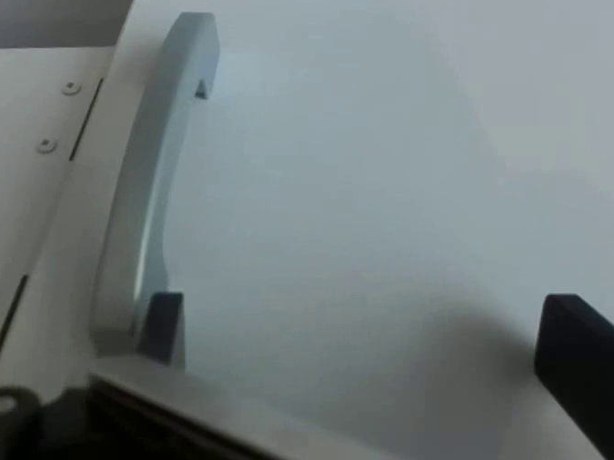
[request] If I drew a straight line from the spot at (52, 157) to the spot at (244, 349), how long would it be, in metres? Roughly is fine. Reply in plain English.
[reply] The distance of the spot at (52, 157) from the spot at (244, 349) is about 0.12 metres.
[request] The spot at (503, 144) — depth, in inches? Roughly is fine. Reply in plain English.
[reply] From where the picture was taken, the spot at (503, 144) is about 8 inches away.
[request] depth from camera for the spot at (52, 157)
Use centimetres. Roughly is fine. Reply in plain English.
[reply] The distance from the camera to the spot at (52, 157) is 24 centimetres.
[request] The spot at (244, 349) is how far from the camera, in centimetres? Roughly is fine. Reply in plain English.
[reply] From where the picture was taken, the spot at (244, 349) is about 18 centimetres away.
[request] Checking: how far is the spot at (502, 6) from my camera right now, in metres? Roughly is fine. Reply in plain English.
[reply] The distance between the lens and the spot at (502, 6) is 0.25 metres.
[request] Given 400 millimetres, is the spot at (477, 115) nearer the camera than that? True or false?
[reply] true
